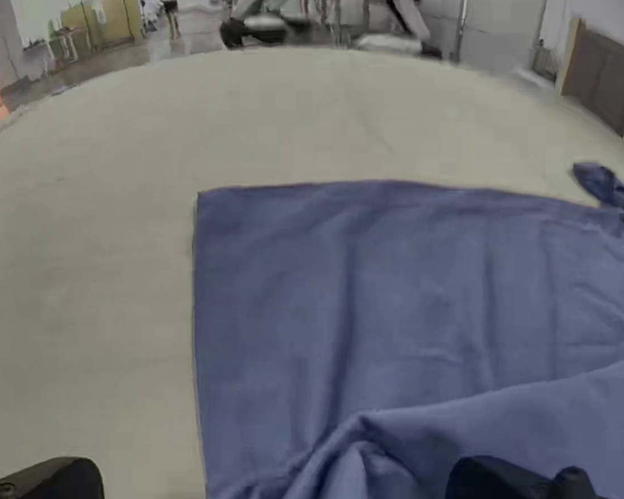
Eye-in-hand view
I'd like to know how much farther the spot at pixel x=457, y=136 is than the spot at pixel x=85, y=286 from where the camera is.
0.170 meters
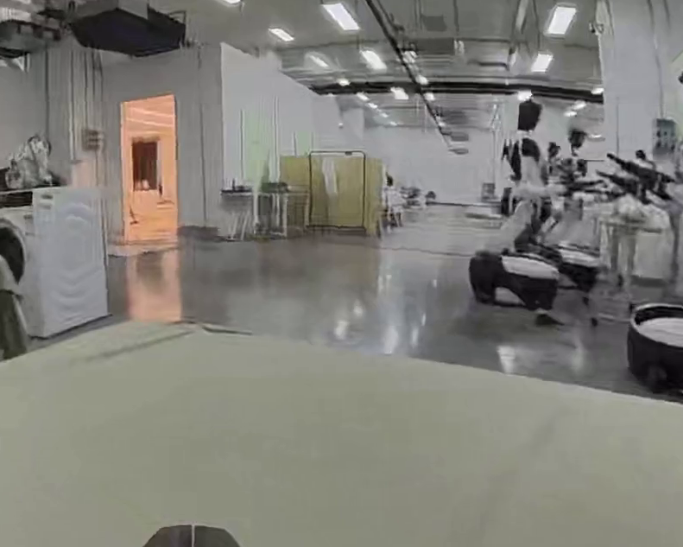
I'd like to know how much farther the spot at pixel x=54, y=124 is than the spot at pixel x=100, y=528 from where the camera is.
6.339 meters
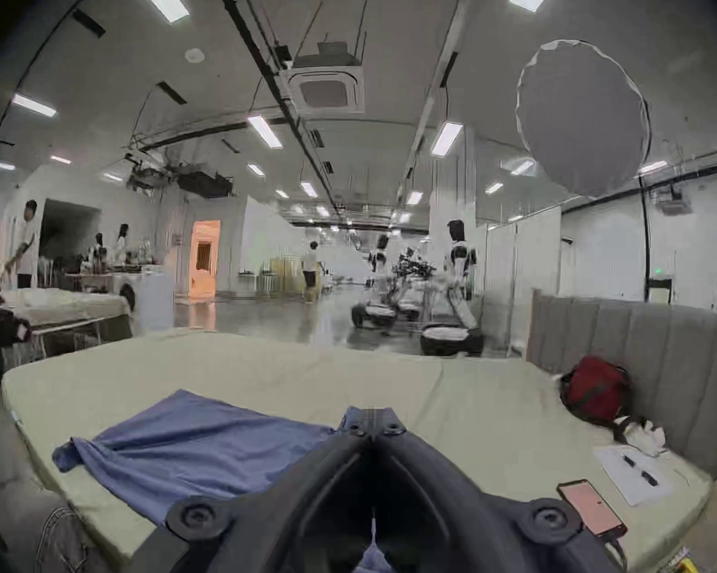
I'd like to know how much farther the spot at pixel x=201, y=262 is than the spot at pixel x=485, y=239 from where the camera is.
2.806 meters
